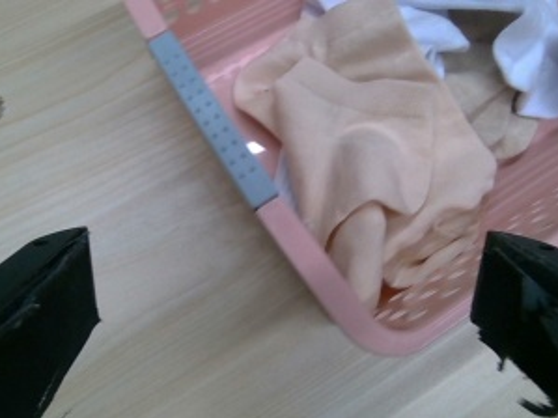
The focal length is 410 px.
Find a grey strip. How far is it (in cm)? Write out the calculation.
Location: (221, 131)
Edge pixels: (198, 128), (223, 111)
Apparent size = sqrt((223 - 198)**2 + (128 - 111)**2) = 30 px
Actual size ~ 1.1 cm
Distance from the camera = focal length * actual size / apparent size = 410 * 1.1 / 30 = 15.0 cm
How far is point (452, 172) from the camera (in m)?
0.20
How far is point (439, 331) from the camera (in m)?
0.13
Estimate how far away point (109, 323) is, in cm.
20.9
